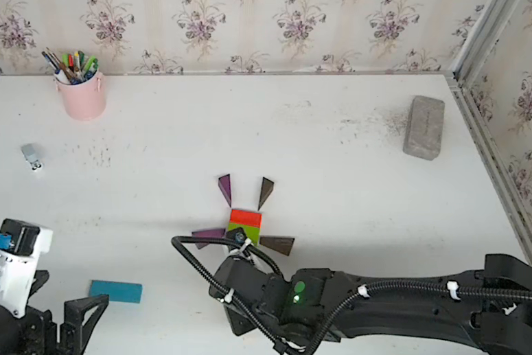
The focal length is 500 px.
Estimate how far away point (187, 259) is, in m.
0.637
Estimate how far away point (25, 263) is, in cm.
50.4
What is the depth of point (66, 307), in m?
0.512
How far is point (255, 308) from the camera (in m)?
0.631
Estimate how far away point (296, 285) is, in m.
0.620
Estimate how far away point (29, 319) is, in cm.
50.0
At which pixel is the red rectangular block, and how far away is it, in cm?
(238, 217), 96.1 cm
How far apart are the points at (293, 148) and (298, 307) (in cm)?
52.5
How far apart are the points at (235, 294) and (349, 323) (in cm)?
14.4
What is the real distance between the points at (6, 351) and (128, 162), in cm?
60.1
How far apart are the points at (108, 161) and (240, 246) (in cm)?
42.9
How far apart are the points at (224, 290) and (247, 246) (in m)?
0.122
